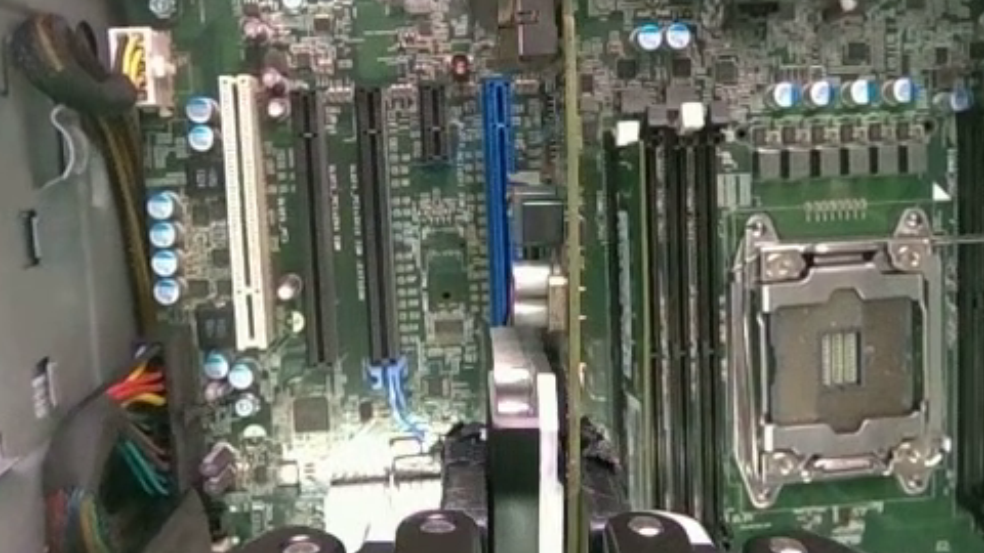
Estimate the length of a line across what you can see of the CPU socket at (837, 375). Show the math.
True size ≈ 8.3 cm
Edge pixels: (832, 243), (841, 479)
Size in pixels = √((841 - 832)² + (479 - 243)²) = 236 px
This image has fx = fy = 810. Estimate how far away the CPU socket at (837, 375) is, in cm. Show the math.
Depth = focal length · true size / size in pixels = 810 · 8.3 / 236 = 28.5 cm
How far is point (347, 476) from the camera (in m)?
0.271
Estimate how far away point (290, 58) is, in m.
0.261
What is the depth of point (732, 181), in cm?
27.3
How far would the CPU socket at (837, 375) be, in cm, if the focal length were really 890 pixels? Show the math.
Depth = focal length · true size / size in pixels = 890 · 8.3 / 236 = 31.3 cm
